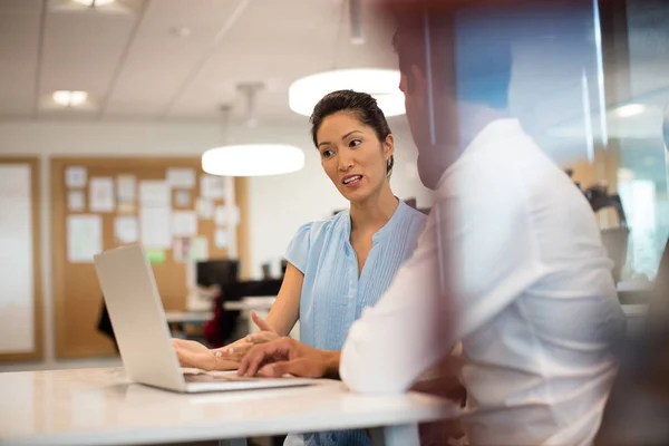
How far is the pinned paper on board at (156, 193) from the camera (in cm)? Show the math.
Endpoints: (139, 193), (169, 193)
Real size ≈ 29.4 cm
Size in pixels = 169 − 139 = 30 px
Focal length ≈ 850 px
Distance from the camera = focal length × real size ÷ size in pixels = 850 × 29.4 ÷ 30 = 833.0 cm
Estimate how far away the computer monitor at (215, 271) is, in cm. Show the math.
Endpoints: (196, 273), (238, 272)
Real size ≈ 35.9 cm
Size in pixels = √((238 − 196)² + (273 − 272)²) = 42 px
Distance from the camera = focal length × real size ÷ size in pixels = 850 × 35.9 ÷ 42 = 726.5 cm
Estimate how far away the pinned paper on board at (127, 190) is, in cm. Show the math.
Endpoints: (126, 174), (126, 203)
Real size ≈ 27.9 cm
Size in pixels = 203 − 174 = 29 px
Distance from the camera = focal length × real size ÷ size in pixels = 850 × 27.9 ÷ 29 = 817.8 cm
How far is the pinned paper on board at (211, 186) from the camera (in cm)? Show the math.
Endpoints: (212, 175), (213, 199)
Real size ≈ 23.9 cm
Size in pixels = √((213 − 212)² + (199 − 175)²) = 24 px
Distance from the camera = focal length × real size ÷ size in pixels = 850 × 23.9 ÷ 24 = 846.5 cm
